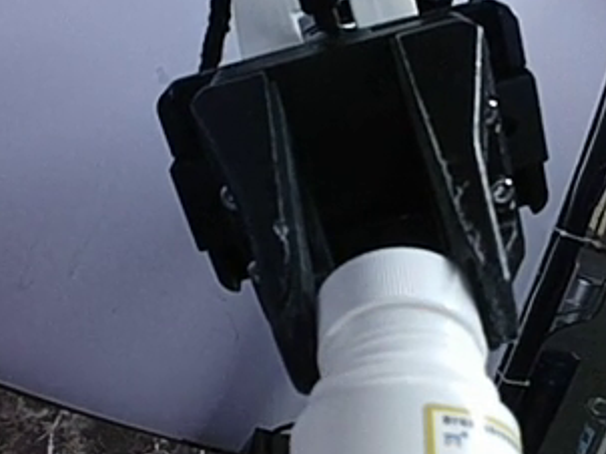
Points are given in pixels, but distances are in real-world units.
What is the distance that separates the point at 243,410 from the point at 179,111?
2.359ft

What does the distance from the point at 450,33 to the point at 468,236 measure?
59mm

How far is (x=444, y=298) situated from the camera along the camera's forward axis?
0.102 m

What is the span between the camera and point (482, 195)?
12.0cm

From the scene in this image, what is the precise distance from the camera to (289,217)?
126 mm

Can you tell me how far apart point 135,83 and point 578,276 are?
1.916 feet

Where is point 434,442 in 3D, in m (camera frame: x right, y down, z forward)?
(0.015, 0.027, 0.081)

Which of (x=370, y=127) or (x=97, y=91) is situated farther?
(x=97, y=91)

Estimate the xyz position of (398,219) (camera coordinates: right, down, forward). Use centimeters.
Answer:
(2.5, -0.2, 18.1)

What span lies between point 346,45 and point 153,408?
0.762 meters

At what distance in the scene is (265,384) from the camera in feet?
2.763

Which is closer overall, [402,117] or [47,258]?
[402,117]

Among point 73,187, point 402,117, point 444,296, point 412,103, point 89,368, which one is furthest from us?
point 89,368

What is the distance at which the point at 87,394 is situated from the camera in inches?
32.87

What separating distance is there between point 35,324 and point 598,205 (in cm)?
71.1

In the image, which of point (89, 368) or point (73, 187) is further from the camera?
point (89, 368)

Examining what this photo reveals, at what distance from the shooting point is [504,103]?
0.570 feet

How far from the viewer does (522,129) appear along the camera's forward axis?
0.178m

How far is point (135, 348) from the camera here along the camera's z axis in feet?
2.695

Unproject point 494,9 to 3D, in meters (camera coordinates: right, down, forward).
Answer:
(0.051, -0.058, 0.174)

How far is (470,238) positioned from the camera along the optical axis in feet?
0.375

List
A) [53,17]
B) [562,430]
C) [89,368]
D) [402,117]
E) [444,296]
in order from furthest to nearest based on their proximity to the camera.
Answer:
[562,430]
[89,368]
[53,17]
[402,117]
[444,296]

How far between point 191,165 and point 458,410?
0.400ft
